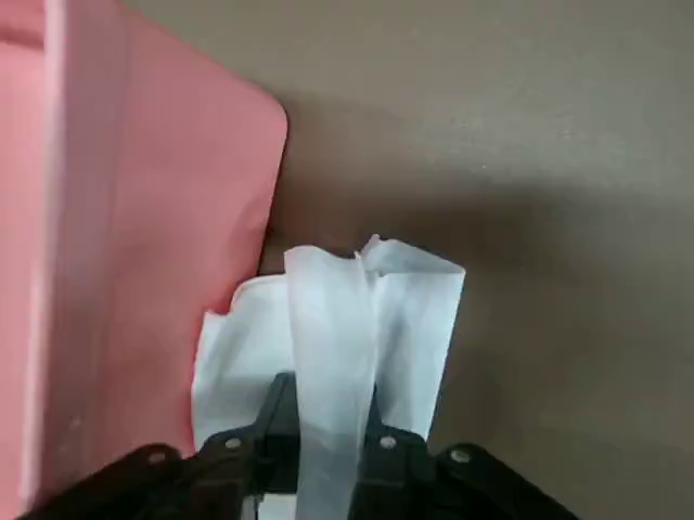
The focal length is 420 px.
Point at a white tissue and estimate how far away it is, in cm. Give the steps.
Pixel: (355, 324)
Opposite edges: (198, 346), (435, 400)
Size in the image = √((435 - 198)² + (400 - 346)²) = 243 px
True size ≈ 8.8 cm
Distance = focal length × true size / size in the image = 420 × 8.8 / 243 = 15.2 cm
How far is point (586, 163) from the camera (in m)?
0.14
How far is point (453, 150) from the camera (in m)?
0.15
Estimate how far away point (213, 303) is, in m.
0.15
